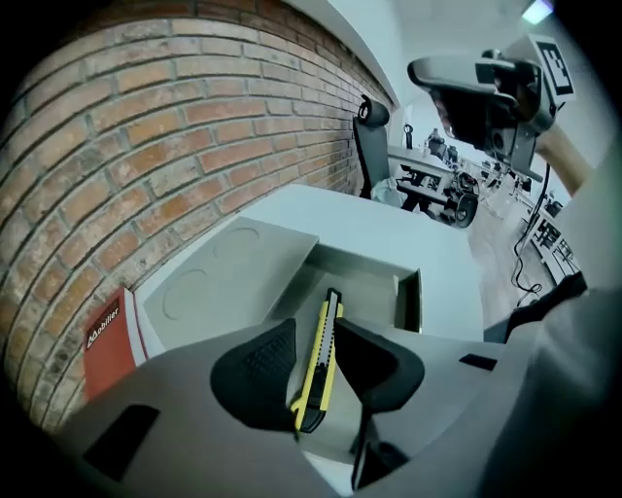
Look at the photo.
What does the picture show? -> A gripper's black-tipped fingers are at a yellow utility knife over an open grey box on a white table.
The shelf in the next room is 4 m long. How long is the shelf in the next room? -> 4 m long.
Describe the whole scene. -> An open grey box and a red item with white lettering sit on a white table beside a brick wall, with a yellow utility knife between the gripper's fingers. Behind the table are an office chair and a cluttered room with desks and equipment. Another device, held up by someone's arm, is at the upper right.
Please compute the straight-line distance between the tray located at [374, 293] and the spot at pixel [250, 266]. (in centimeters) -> 17.7 cm
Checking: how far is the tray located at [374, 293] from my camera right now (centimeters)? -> 19.8 cm
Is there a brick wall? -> Yes, a brick wall is on the left side.
